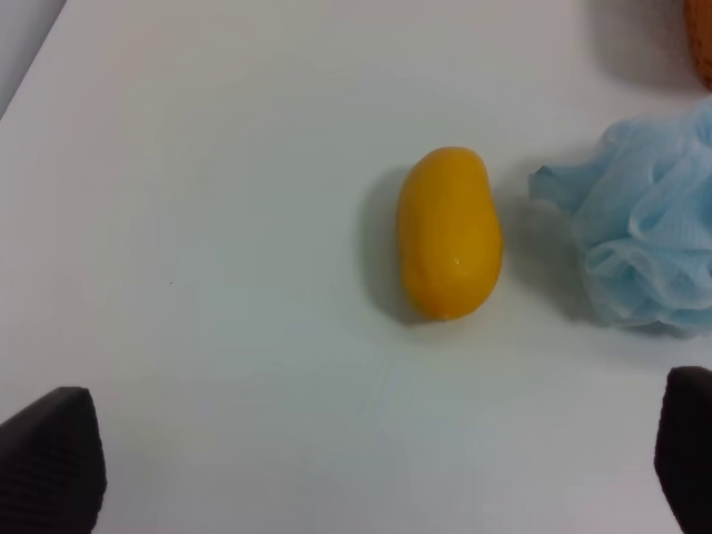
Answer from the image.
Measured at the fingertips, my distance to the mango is 185 millimeters.
